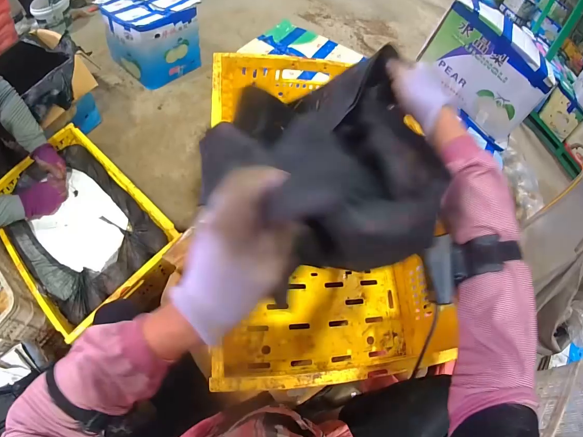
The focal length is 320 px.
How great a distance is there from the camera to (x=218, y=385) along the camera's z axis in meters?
0.31

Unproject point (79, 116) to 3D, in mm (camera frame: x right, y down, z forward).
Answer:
(-786, -399, 970)

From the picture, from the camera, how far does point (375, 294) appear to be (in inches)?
24.64

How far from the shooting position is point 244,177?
238mm

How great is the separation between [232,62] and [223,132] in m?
0.24

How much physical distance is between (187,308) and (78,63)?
3.309 ft

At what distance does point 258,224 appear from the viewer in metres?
0.23

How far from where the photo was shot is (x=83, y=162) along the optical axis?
31.35 inches

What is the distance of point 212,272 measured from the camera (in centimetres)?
22.9

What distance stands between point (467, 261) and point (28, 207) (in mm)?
923

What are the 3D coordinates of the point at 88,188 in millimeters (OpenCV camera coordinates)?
(-553, -85, 748)

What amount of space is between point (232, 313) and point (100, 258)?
625 millimetres

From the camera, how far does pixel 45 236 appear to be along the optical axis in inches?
27.47

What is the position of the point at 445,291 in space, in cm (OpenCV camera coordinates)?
(15.5, 7.0, 28.6)

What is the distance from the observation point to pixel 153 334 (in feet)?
0.74

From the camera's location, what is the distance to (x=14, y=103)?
0.58m

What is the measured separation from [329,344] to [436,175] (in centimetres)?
40.2
